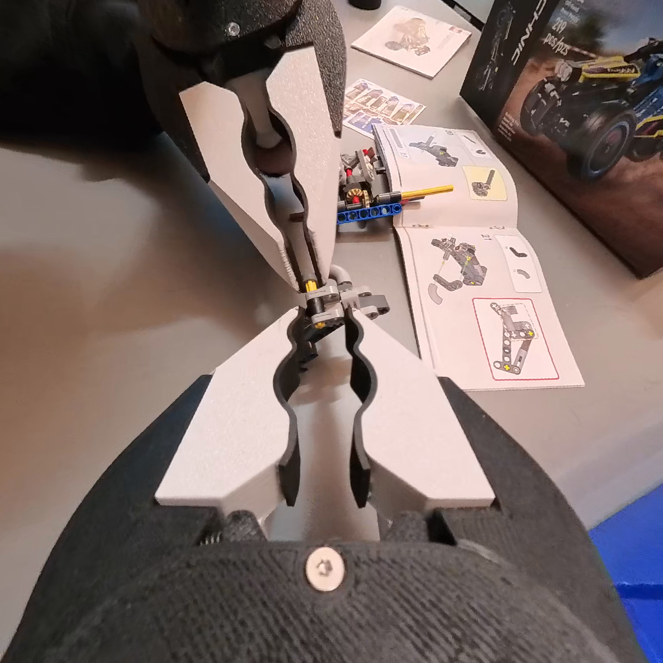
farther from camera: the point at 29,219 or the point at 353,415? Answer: the point at 29,219
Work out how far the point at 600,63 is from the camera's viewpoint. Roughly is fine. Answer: 24 centimetres
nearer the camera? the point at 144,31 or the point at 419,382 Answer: the point at 419,382
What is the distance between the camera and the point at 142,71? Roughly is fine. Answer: 15 centimetres
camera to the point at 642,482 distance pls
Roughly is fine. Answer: 18 centimetres
